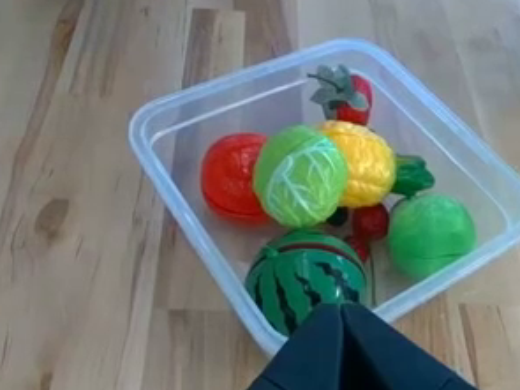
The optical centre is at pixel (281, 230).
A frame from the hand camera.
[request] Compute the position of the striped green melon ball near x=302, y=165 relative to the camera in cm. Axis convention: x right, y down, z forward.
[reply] (0.9, -3.3, 28.4)
